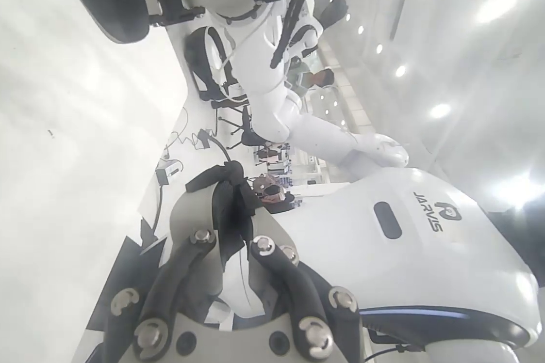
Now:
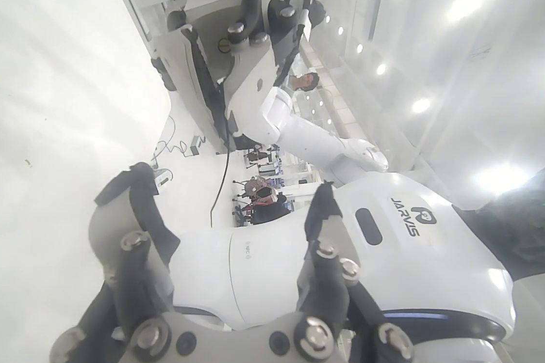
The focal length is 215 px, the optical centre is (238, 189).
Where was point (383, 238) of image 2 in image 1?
[403, 232]
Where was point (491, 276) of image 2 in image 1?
[517, 279]
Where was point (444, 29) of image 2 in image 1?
[471, 32]
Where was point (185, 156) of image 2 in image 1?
[196, 149]
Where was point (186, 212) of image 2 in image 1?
hidden
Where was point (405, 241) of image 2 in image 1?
[426, 236]
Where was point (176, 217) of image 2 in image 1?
hidden
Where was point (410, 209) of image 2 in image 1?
[434, 204]
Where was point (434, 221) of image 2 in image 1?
[459, 217]
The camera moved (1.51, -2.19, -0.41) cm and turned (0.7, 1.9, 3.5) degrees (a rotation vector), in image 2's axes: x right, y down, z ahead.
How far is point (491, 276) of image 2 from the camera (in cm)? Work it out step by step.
Same point in image 1: (517, 279)
Lens distortion: small
With the camera's turn undone = (517, 279) rotated by (-0.7, -1.9, -3.5) degrees = (505, 262)
Shift in x = 505 - 491 = 14 px
Pixels from centre = 505 - 238 = 267 px
Depth = (focal length * move right - pixels from centre * move ahead) / shift = (215 * 1.51 - 267 * (-0.41)) / 14 = (324.65 - (-109.47)) / 14 = 434.12 / 14 = 31.0 cm
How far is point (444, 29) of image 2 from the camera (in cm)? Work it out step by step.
Same point in image 1: (471, 32)
Lens distortion: small
With the camera's turn undone = (471, 32) rotated by (-0.7, -1.9, -3.5) degrees = (445, 28)
Shift in x = 445 - 444 = 1 px, too small to triangulate
Depth by eye: about 365.5 cm
